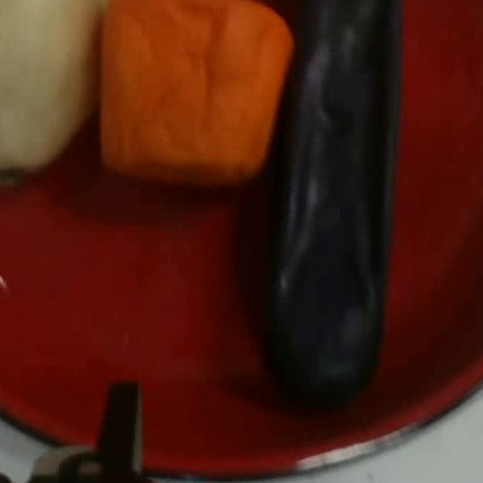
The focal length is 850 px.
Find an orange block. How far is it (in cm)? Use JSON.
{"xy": [193, 61], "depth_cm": 23.1}
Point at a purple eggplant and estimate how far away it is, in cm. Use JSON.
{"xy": [343, 98], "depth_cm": 25.2}
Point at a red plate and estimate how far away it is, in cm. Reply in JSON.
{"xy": [62, 285], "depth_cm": 29.0}
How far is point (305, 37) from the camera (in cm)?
25.6
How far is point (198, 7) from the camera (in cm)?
22.8
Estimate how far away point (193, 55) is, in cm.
23.0
